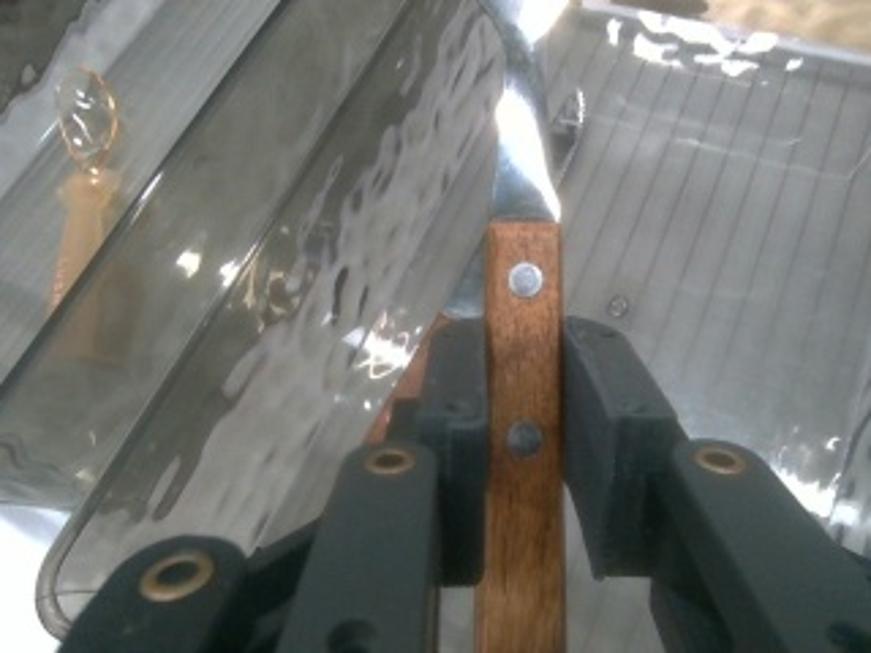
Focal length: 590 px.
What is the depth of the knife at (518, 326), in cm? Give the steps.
Real span ≈ 1.1 cm
Edge pixels: (485, 326), (559, 326)
Span in pixels = 559 - 485 = 74 px
Depth = focal length · real span / span in pixels = 590 · 1.1 / 74 = 8.8 cm
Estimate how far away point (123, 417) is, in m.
0.163
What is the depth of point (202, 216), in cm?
16.2
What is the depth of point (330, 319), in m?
0.175
